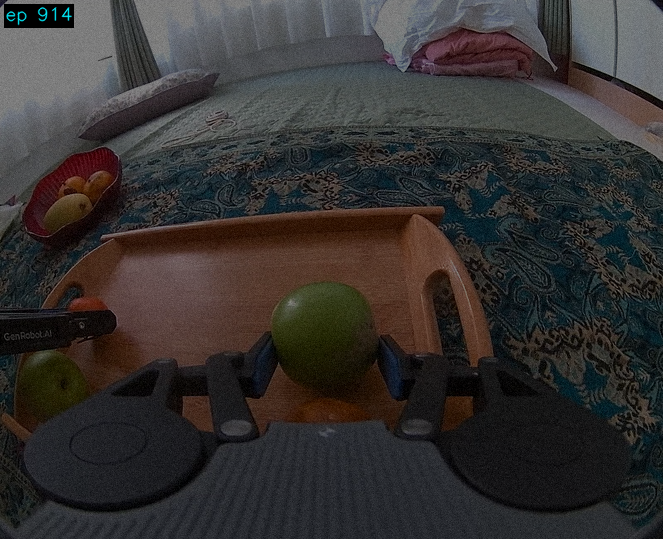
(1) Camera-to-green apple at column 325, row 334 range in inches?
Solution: Roughly 4.7 inches from the viewpoint.
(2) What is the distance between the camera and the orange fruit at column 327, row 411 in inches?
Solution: 4.7 inches.
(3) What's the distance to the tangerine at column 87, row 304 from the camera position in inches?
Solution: Maybe 7.2 inches.
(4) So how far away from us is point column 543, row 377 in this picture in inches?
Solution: I'd estimate 6.0 inches.
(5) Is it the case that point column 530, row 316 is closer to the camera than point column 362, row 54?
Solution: yes
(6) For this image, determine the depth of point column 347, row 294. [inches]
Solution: Looks like 5.2 inches.
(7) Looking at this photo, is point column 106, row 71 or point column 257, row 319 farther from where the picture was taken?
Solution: Point column 106, row 71, it's more distant.
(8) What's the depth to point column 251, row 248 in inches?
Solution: About 10.7 inches from the camera.
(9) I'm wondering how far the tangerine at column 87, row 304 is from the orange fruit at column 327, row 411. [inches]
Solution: Estimated: 7.8 inches.
